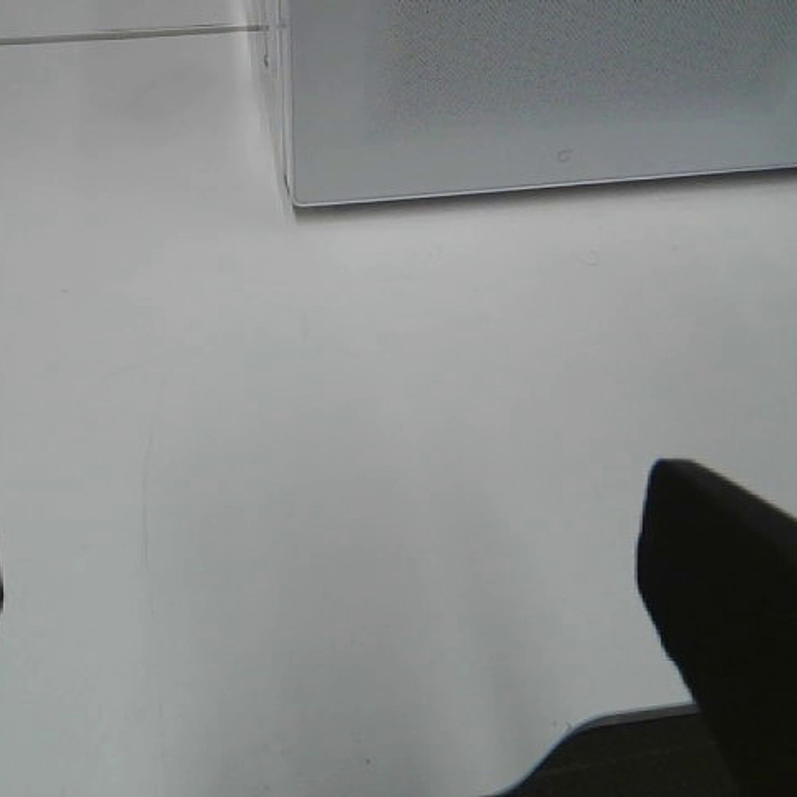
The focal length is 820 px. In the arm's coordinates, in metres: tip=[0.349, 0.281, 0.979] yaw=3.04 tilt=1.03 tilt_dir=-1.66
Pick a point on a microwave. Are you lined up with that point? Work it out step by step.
Microwave: at (540, 85)
Spot straight below the gripper: below the image
Offset right in the image ≈ 0.128 m
Offset up in the image ≈ 0.371 m
Image right, in the arm's axes = (cos(yaw), sin(yaw)) = (cos(3.04), sin(3.04)) = (-0.995, 0.101)
Image up, in the arm's axes = (-sin(yaw), cos(yaw)) = (-0.101, -0.995)
Move = offset right · image right + offset up · image up = 0.128 · (-0.995, 0.101) + 0.371 · (-0.101, -0.995) = (-0.165, -0.356) m
Target = tip + move = (0.349, 0.281) + (-0.165, -0.356) = (0.184, -0.075) m
Length of the move = √((-0.165)² + (-0.356)²) = 0.392 m
Lined up (within 0.02 m)? 0.392 ≥ 0.02, so no
